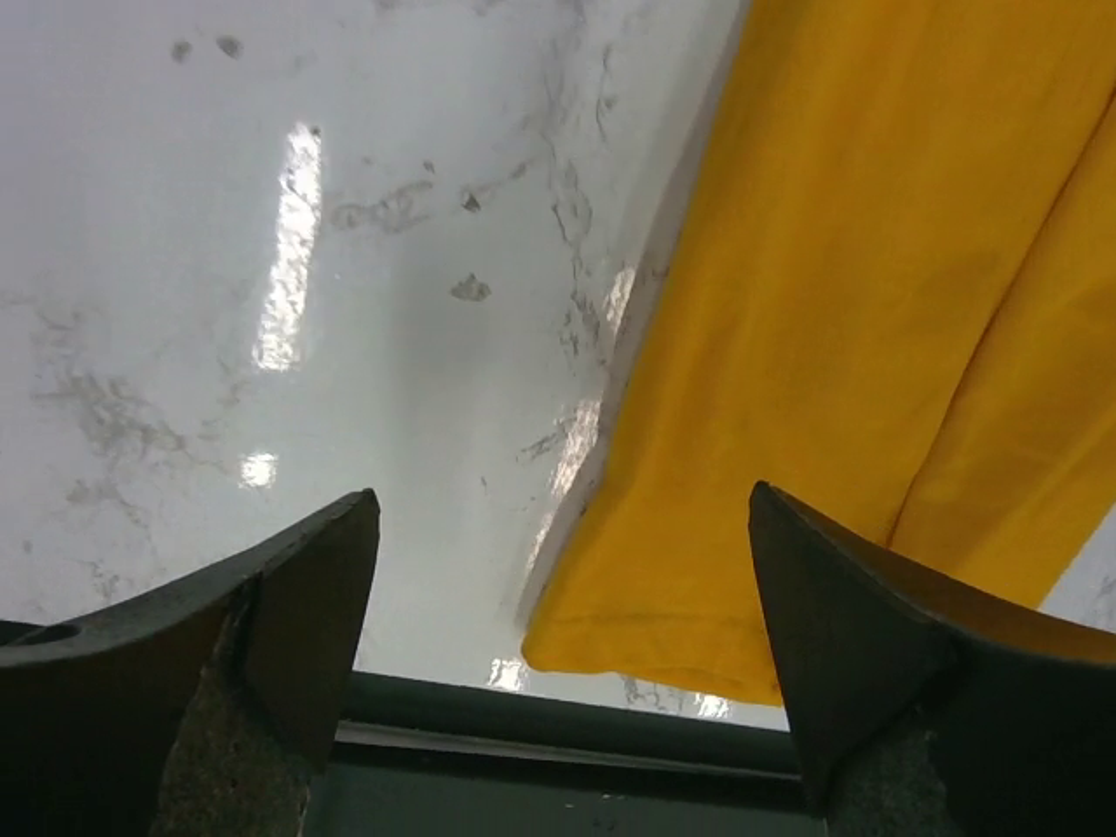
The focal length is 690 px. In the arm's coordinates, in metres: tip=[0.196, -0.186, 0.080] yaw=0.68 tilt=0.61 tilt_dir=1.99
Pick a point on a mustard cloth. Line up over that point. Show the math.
Mustard cloth: pixel (881, 339)
Spot straight below the gripper: (522, 414)
Error right in the image ≈ 0.114 m
Error up in the image ≈ 0.022 m
Image right, in the arm's axes = (cos(yaw), sin(yaw)) = (cos(0.68), sin(0.68)) = (0.778, 0.629)
Image up, in the arm's axes = (-sin(yaw), cos(yaw)) = (-0.629, 0.778)
Move = error right × image right + error up × image up = 0.114 × (0.778, 0.629) + 0.022 × (-0.629, 0.778) = (0.075, 0.089) m
Target = tip + move = (0.196, -0.186) + (0.075, 0.089) = (0.271, -0.097) m
Distance to move = √(0.075² + 0.089²) = 0.116 m
Lined up before the move (within 0.02 m)? 0.116 ≥ 0.02, so no
